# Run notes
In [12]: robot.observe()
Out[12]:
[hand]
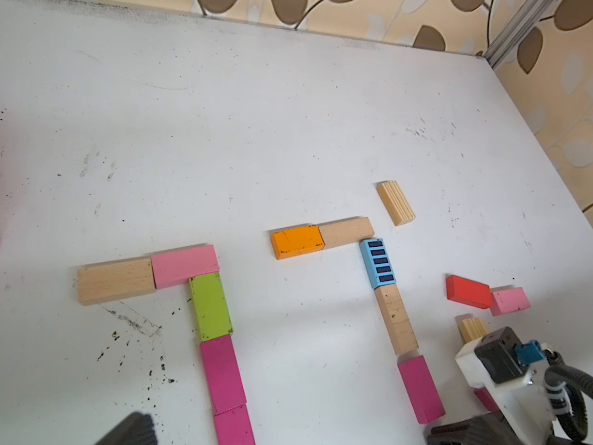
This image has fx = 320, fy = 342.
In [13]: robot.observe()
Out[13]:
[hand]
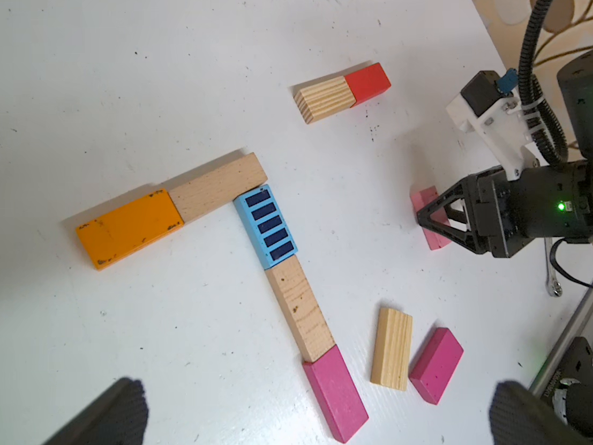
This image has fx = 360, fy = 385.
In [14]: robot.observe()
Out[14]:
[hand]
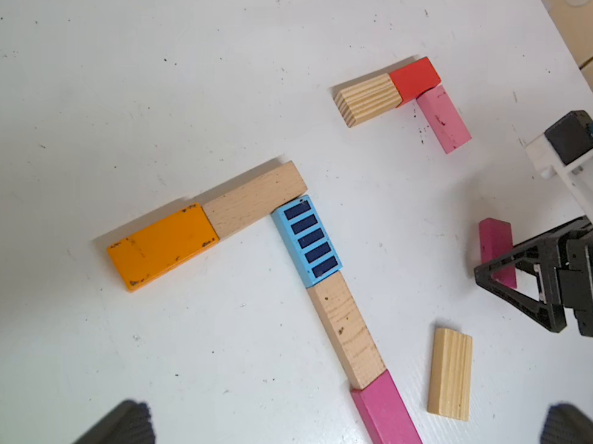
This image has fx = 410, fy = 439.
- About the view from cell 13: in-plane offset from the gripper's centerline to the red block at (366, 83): right by 1.9 inches, then up by 0.5 inches
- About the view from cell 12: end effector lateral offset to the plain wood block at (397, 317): right by 3.8 inches
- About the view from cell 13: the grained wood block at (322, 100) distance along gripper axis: 11.2 inches
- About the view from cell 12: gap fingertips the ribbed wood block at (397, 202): 15.3 inches
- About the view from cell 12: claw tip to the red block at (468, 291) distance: 15.3 inches
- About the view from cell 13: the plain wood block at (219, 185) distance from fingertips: 7.9 inches
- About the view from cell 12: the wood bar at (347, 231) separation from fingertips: 12.5 inches
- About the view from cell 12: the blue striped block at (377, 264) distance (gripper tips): 12.5 inches
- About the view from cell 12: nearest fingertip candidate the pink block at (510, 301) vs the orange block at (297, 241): the orange block
